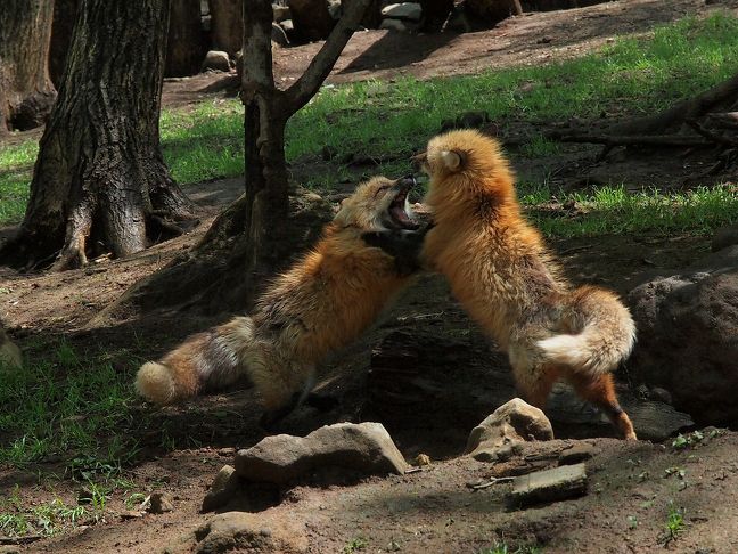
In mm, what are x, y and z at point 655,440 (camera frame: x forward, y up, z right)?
(11969, -968, 1697)

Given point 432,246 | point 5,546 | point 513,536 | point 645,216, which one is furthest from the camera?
point 645,216

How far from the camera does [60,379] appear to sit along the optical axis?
52.1 ft

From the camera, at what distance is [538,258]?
12336mm

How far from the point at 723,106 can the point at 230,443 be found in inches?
373

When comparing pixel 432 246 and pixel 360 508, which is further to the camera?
pixel 432 246

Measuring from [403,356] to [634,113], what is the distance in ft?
39.8

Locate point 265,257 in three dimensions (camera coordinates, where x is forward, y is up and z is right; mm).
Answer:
(16281, 161, -831)

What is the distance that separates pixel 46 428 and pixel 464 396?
3.03 m

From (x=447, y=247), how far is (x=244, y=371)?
1.86m

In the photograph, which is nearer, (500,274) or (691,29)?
(500,274)

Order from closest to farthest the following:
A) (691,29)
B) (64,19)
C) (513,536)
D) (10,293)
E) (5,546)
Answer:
(513,536), (5,546), (10,293), (691,29), (64,19)

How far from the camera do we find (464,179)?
42.6 ft

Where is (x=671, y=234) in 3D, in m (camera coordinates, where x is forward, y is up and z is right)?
(16.45, 0.35, 2.46)

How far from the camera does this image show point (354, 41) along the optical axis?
136ft

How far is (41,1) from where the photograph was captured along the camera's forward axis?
118 ft

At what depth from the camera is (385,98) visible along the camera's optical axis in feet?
105

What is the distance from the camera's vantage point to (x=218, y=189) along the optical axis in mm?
25547

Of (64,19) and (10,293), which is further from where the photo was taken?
(64,19)

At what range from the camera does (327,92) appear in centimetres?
3434

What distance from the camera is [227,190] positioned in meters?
25.4

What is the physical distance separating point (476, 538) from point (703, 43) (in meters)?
22.3

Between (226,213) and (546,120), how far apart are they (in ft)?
27.0
